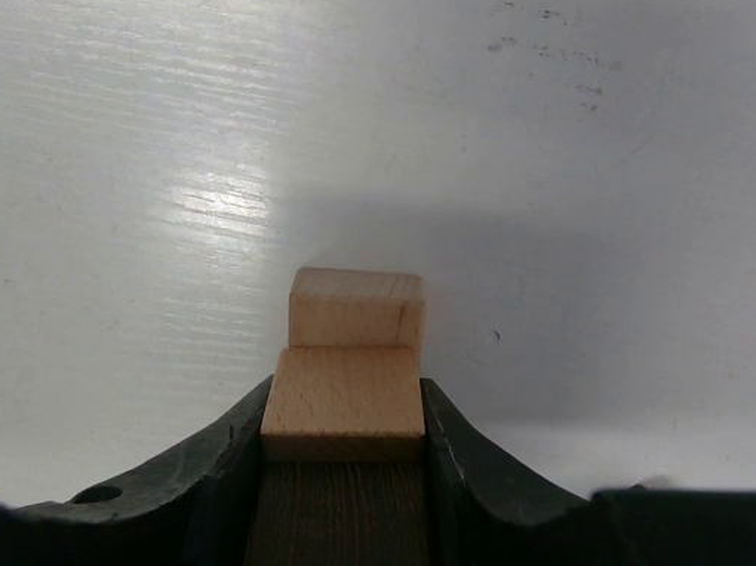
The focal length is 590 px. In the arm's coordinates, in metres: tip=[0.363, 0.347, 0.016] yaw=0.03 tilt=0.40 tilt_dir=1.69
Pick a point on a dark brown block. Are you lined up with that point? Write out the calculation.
Dark brown block: pixel (338, 535)
Spot straight below the gripper: (351, 390)
Error right in the picture ≈ 0.002 m
Error up in the picture ≈ 0.010 m (as if seen from straight overhead; perspective puts the point's pixel below the landing spot)
Picture right, in the arm's axes = (cos(yaw), sin(yaw)) = (cos(0.03), sin(0.03)) = (1.000, 0.030)
Picture up, in the arm's axes = (-sin(yaw), cos(yaw)) = (-0.030, 1.000)
Move = error right · picture right + error up · picture up = 0.002 · (1.000, 0.030) + 0.010 · (-0.030, 1.000) = (0.002, 0.010) m
Target = tip + move = (0.363, 0.347) + (0.002, 0.010) = (0.365, 0.357) m
Length of the move = √(0.002² + 0.010²) = 0.010 m
Lined up (within 0.02 m)? 0.010 < 0.02, so yes
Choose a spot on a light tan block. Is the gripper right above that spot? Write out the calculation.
Light tan block: pixel (346, 403)
Spot straight below the gripper: (351, 390)
Error right in the picture ≈ 0.002 m
Error up in the picture ≈ 0.017 m (as if seen from straight overhead; perspective puts the point's pixel below the landing spot)
Picture right, in the arm's axes = (cos(yaw), sin(yaw)) = (cos(0.03), sin(0.03)) = (1.000, 0.030)
Picture up, in the arm's axes = (-sin(yaw), cos(yaw)) = (-0.030, 1.000)
Move = error right · picture right + error up · picture up = 0.002 · (1.000, 0.030) + 0.017 · (-0.030, 1.000) = (0.001, 0.017) m
Target = tip + move = (0.363, 0.347) + (0.001, 0.017) = (0.364, 0.364) m
Length of the move = √(0.001² + 0.017²) = 0.017 m
Lined up (within 0.02 m)? 0.017 < 0.02, so yes
